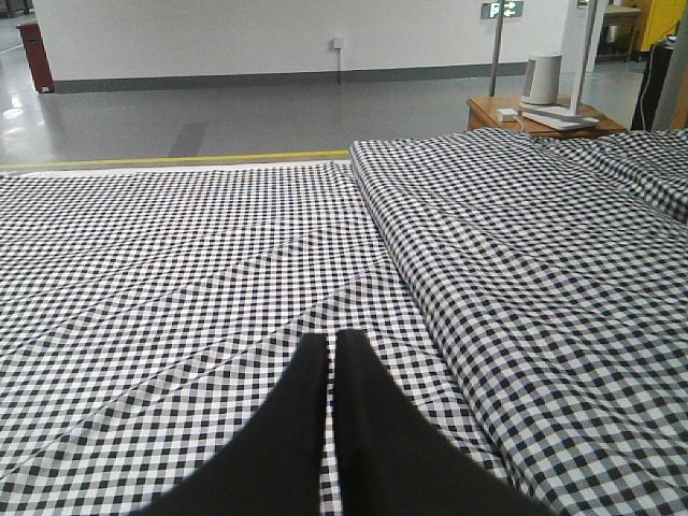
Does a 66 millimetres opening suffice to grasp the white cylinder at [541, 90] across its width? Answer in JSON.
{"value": false}
